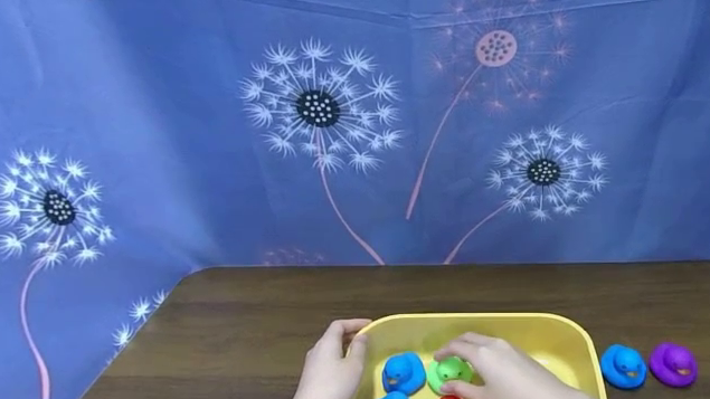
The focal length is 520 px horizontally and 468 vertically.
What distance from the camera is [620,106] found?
0.529 metres

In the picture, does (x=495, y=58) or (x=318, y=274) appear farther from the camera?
(x=318, y=274)

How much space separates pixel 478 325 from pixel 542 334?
0.071 metres

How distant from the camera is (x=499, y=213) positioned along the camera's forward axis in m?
0.661

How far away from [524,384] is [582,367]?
4.99 inches

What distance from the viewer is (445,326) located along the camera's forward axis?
0.577 metres

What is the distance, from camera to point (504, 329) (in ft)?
1.835

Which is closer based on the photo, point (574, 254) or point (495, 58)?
point (495, 58)

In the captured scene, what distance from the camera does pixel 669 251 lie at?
655 millimetres

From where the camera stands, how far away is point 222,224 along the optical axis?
761mm

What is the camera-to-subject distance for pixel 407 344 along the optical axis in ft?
1.891

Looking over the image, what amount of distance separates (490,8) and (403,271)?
421mm

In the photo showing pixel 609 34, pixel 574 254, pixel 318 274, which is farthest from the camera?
pixel 318 274

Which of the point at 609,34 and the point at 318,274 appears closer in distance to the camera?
the point at 609,34

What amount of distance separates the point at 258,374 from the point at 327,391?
0.574 ft

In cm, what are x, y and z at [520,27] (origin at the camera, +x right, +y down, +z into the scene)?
(16.4, -19.1, 49.7)

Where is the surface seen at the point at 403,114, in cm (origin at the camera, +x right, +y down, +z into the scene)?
(5.5, -10.7, 58.6)

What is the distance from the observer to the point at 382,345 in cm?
57.3

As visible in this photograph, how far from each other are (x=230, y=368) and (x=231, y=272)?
218 mm

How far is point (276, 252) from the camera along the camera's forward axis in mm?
791

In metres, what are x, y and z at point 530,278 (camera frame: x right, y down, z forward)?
(0.241, 0.122, 0.686)

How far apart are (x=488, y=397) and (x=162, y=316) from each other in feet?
1.554

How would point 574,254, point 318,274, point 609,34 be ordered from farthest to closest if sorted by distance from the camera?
point 318,274 > point 574,254 > point 609,34
